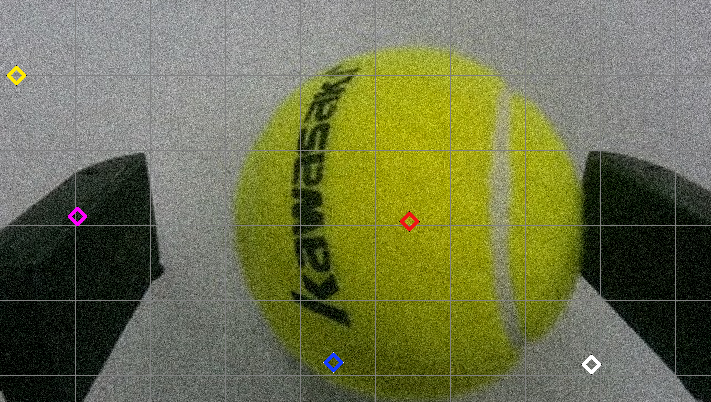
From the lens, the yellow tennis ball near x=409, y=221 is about 6.9 cm away.
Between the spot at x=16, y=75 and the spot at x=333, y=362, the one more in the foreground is the spot at x=333, y=362.
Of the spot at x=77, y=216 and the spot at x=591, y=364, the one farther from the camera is the spot at x=591, y=364.
